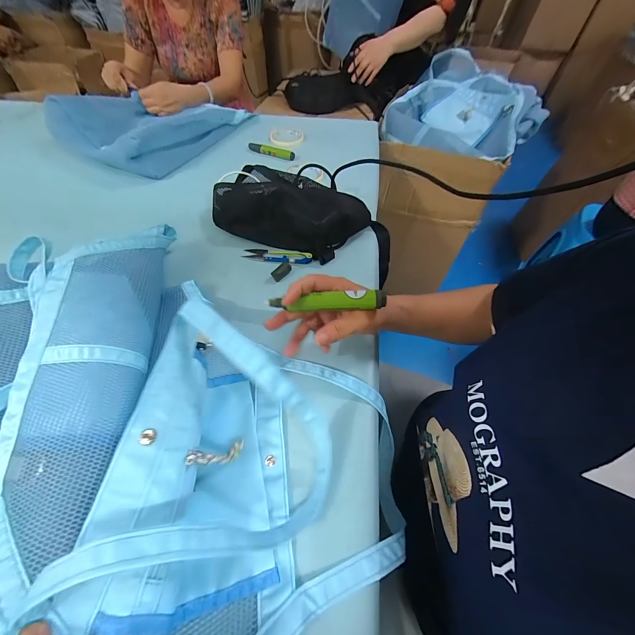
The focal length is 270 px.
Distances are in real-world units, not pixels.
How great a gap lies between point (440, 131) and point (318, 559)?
101.9 cm

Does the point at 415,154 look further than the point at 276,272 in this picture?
Yes

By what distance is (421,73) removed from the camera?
1051mm

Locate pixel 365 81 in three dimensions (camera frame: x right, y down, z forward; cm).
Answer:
(15.5, -76.5, 88.6)

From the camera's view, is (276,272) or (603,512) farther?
(276,272)

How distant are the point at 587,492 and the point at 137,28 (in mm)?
1413

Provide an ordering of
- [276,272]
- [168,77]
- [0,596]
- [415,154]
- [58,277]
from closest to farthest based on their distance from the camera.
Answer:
1. [0,596]
2. [58,277]
3. [276,272]
4. [415,154]
5. [168,77]

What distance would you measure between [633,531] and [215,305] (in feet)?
1.401

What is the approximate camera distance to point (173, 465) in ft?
0.732

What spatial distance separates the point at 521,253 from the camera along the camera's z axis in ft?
4.529

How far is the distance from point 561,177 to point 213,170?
1.391 metres

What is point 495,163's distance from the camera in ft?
2.494

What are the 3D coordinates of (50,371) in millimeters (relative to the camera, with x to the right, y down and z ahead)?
(-262, 53, 268)

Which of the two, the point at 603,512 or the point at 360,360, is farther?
the point at 360,360

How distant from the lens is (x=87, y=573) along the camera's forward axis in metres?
0.159

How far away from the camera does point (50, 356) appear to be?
0.272 m

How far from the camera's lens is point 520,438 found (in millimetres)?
204

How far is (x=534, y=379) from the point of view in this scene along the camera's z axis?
0.217m

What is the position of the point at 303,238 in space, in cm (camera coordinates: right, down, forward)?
(-2.3, -12.8, 44.5)

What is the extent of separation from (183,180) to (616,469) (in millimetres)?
770

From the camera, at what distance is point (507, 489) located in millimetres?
202

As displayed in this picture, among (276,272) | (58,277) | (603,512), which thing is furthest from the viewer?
(276,272)

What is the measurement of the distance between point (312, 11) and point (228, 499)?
112.96 inches
